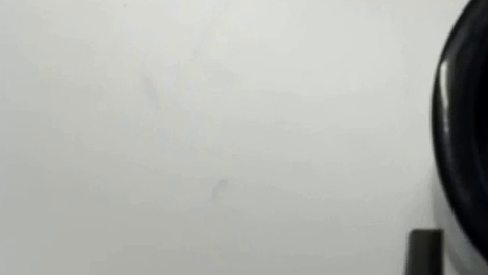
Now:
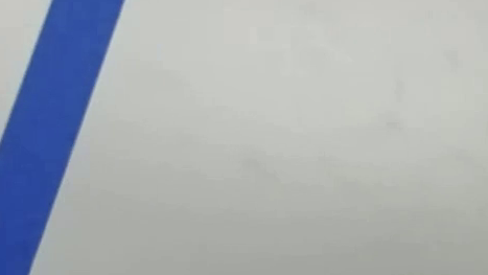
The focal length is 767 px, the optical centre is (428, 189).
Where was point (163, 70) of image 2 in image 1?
out of view
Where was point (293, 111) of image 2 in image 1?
out of view
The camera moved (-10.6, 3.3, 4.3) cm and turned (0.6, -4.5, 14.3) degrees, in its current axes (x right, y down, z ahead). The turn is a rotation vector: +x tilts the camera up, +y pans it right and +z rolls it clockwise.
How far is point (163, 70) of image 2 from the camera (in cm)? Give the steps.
Match in image 1: out of view, so can't triangulate
Estimated depth ≈ 24.6 cm
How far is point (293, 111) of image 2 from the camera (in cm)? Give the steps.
Match in image 1: out of view, so can't triangulate
Estimated depth ≈ 24.0 cm
